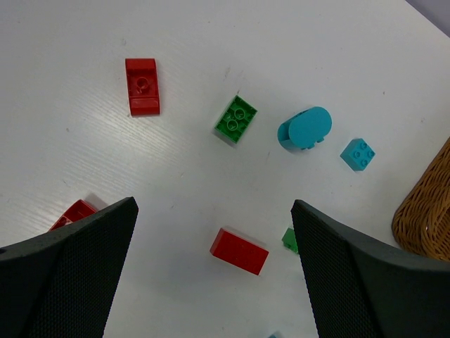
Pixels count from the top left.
Lining my fingers up with the small teal brick at column 358, row 154 takes a sideways move of 18.2 centimetres to the right.
Only counting the approach direction, the small green brick at column 290, row 242 is forward of the fingertip plane by 6.7 centimetres.
The separation between the fingertips and the red lego at column 230, row 248 measures 18.6 centimetres.
In the pointing direction, the distance still to close between the jaws and the small teal brick at column 358, row 154 is 16.8 centimetres.
Taken left-right from the claw, the small green brick at column 290, row 242 is located 8.6 centimetres to the right.
